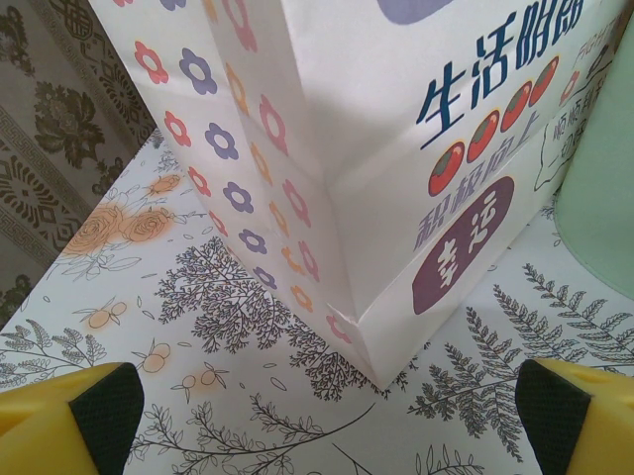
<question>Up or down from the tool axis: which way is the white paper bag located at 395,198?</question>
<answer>up</answer>
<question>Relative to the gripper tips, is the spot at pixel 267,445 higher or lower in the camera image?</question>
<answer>lower</answer>
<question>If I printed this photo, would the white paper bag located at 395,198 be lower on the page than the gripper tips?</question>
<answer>no</answer>
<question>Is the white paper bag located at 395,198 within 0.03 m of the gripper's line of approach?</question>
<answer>no</answer>
